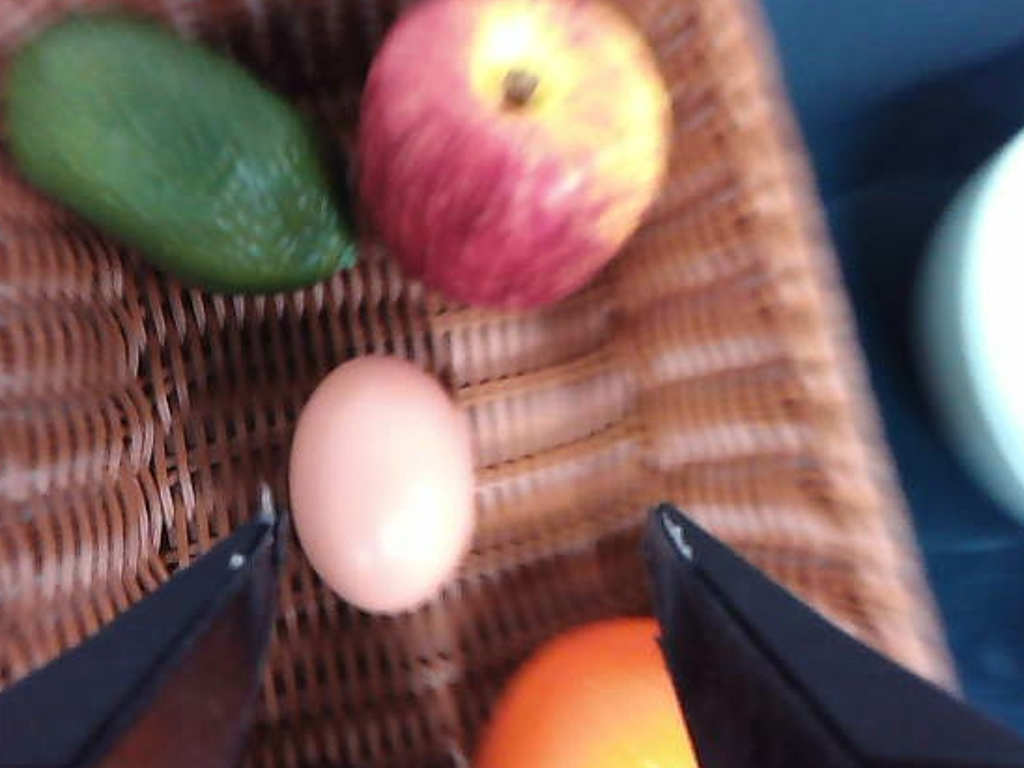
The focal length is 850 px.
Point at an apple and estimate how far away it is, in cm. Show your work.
Pixel: (514, 116)
Edge pixels: (359, 143), (666, 143)
Size in the image = 666 - 359 = 307 px
True size ~ 6.8 cm
Distance = focal length * true size / size in the image = 850 * 6.8 / 307 = 18.8 cm
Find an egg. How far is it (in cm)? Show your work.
Pixel: (382, 479)
Edge pixels: (382, 357), (382, 611)
Size in the image = 611 - 357 = 254 px
True size ~ 6.0 cm
Distance = focal length * true size / size in the image = 850 * 6.0 / 254 = 20.1 cm
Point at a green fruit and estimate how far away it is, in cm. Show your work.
Pixel: (148, 133)
Edge pixels: (129, 242), (242, 70)
Size in the image = sqrt((242 - 129)**2 + (242 - 70)**2) = 206 px
True size ~ 4.6 cm
Distance = focal length * true size / size in the image = 850 * 4.6 / 206 = 19.0 cm
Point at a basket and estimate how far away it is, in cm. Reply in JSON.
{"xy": [99, 410], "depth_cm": 20.8}
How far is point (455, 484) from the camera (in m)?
0.200
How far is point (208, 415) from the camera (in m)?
0.227
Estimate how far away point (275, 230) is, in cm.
19.4
